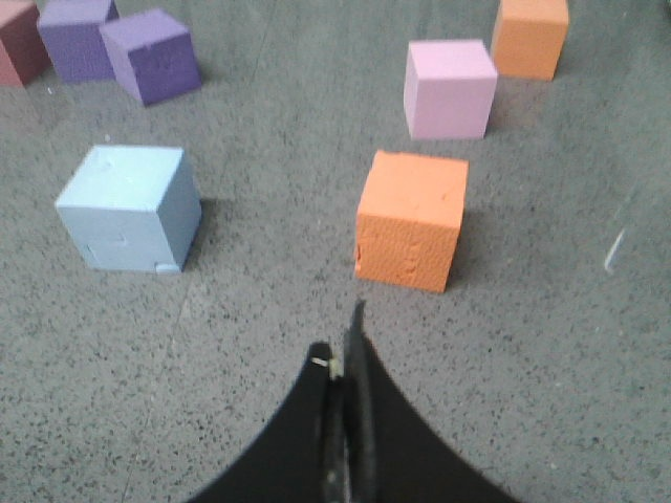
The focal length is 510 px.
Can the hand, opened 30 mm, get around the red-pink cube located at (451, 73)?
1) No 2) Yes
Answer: 1
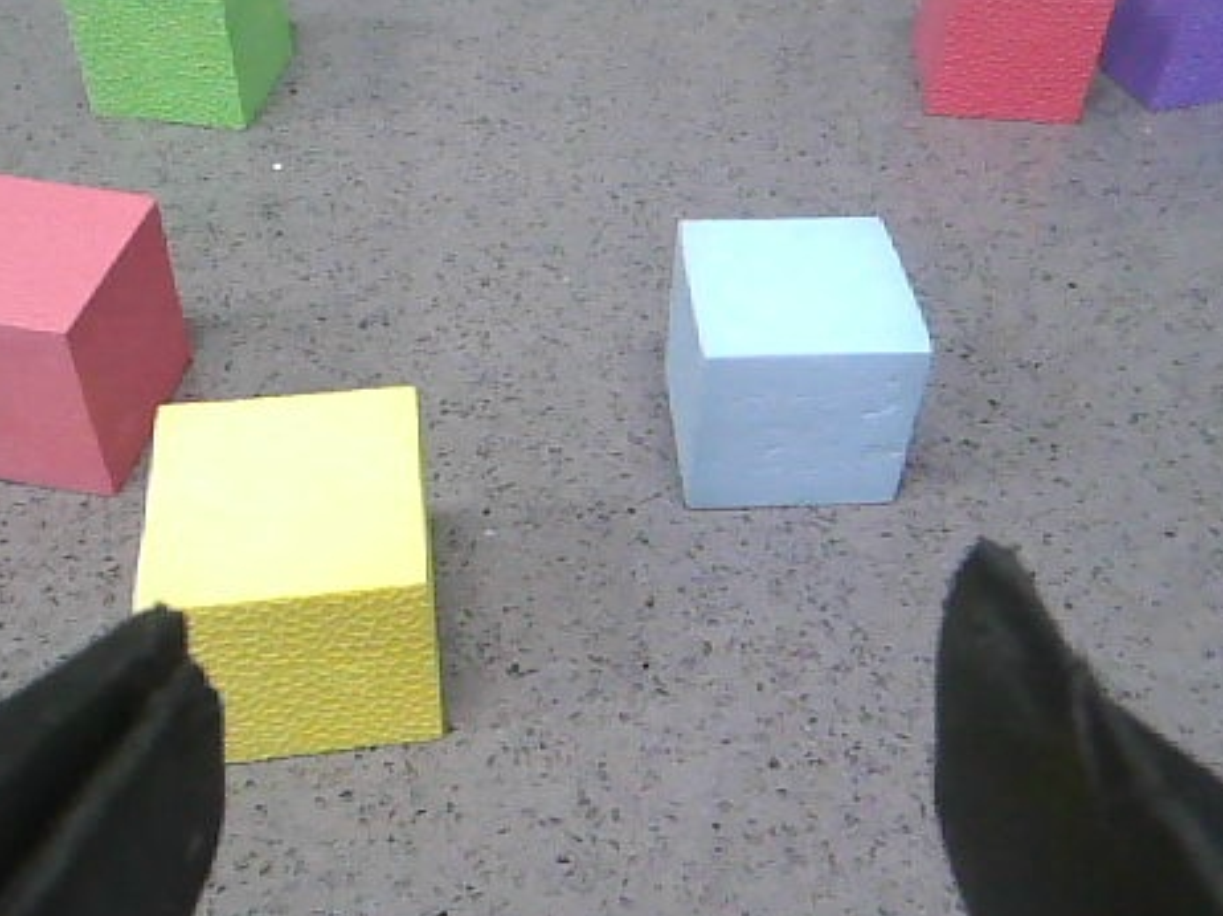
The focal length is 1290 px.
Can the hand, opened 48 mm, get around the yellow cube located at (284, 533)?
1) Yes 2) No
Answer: 2
